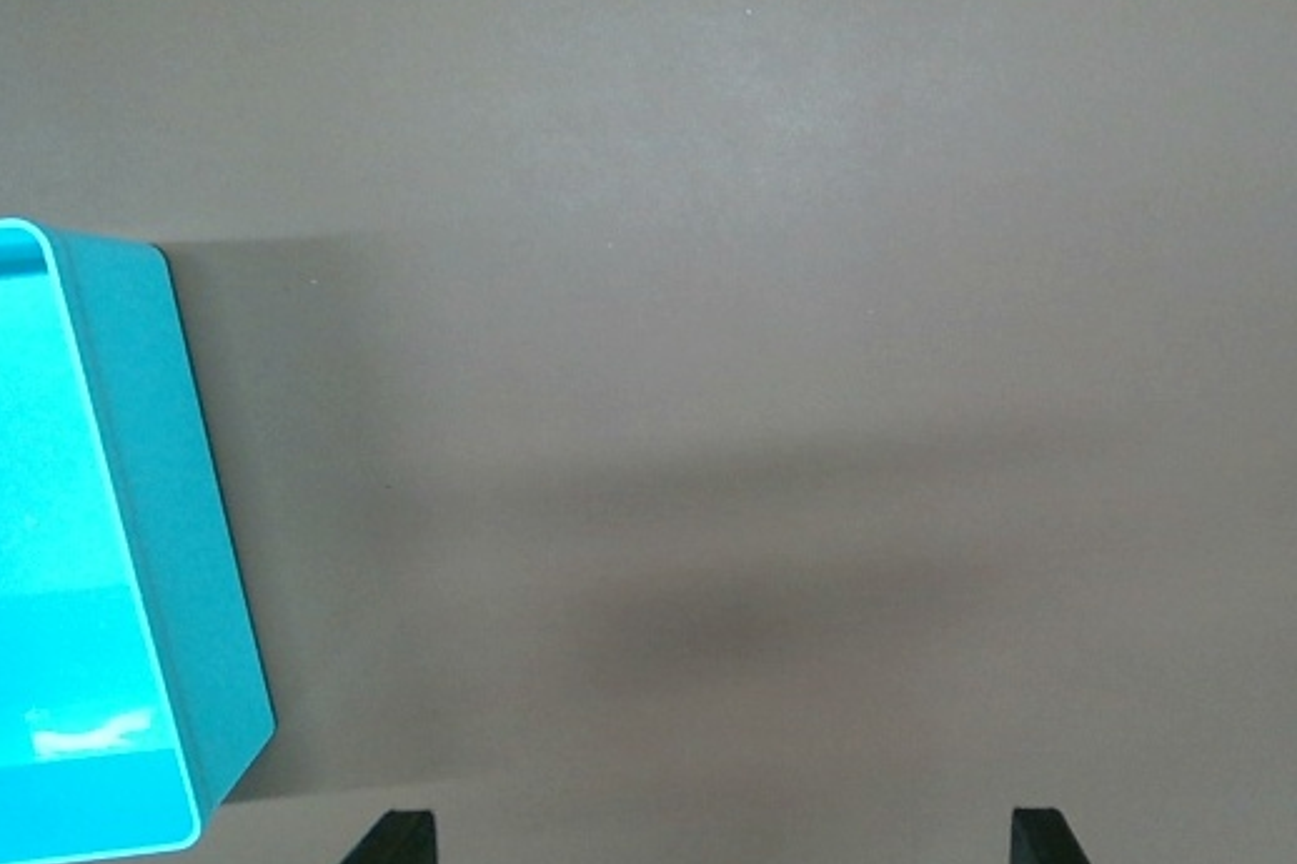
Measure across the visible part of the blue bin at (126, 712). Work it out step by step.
Actual size ≈ 31.9 cm
Opposite edges: (126, 244), (126, 855)
Size in the image = 855 - 244 = 611 px
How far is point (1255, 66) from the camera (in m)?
0.528
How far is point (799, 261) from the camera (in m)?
0.545
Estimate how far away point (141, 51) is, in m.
0.513
